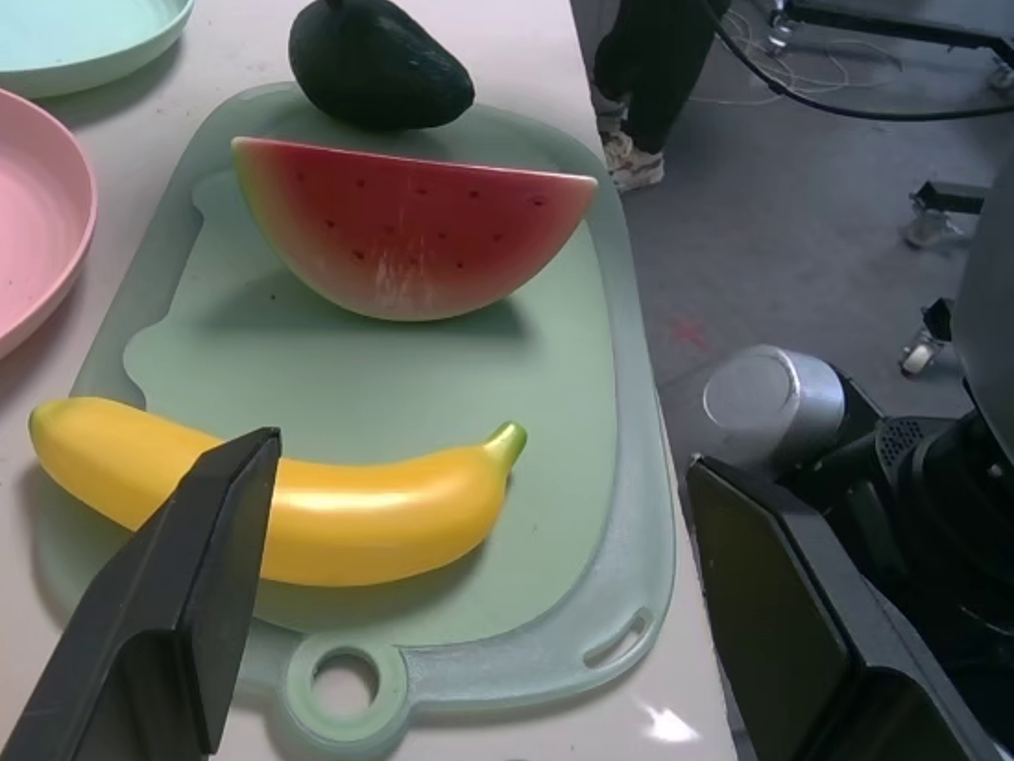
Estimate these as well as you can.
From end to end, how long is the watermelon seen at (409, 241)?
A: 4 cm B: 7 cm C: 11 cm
C: 11 cm
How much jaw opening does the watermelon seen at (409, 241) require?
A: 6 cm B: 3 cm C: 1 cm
A: 6 cm
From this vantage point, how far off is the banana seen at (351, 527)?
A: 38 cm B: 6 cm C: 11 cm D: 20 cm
D: 20 cm
